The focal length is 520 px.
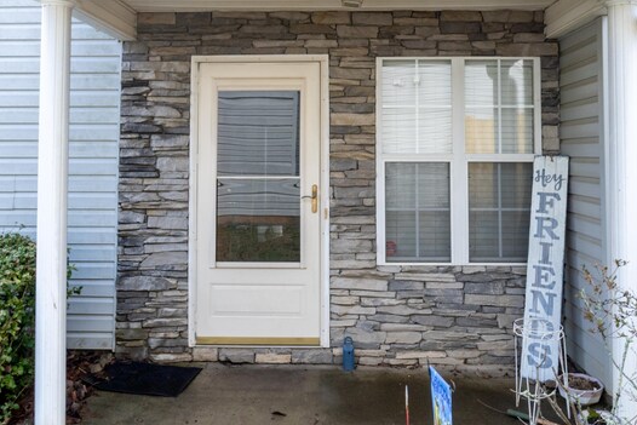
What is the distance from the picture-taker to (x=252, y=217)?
388 centimetres

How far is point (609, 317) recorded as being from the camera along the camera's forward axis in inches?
115

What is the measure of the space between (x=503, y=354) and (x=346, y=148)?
1.89 m

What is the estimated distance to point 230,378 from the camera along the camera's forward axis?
142 inches

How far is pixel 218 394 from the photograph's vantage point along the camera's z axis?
3.39 metres

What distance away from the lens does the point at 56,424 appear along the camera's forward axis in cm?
281

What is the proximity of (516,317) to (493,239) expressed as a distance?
0.59 m

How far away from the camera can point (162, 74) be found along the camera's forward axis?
3883 millimetres

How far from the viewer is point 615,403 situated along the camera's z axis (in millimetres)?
2455

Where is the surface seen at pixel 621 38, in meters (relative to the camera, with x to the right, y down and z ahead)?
(1.61, -0.93, 2.72)

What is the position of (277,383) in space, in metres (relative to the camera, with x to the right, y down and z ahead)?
(-0.28, 1.17, 3.53)

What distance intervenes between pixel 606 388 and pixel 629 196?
1.23 meters

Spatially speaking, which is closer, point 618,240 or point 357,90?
point 618,240

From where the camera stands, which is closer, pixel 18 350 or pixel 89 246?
pixel 18 350

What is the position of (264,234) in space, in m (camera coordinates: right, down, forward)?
(-0.40, 0.16, 3.88)

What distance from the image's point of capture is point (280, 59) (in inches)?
151

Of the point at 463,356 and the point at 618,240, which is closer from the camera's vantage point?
the point at 618,240

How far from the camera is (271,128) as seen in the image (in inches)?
153

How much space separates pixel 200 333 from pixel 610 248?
9.20ft

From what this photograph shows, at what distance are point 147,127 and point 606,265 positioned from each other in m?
3.21

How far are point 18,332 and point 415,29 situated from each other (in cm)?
327
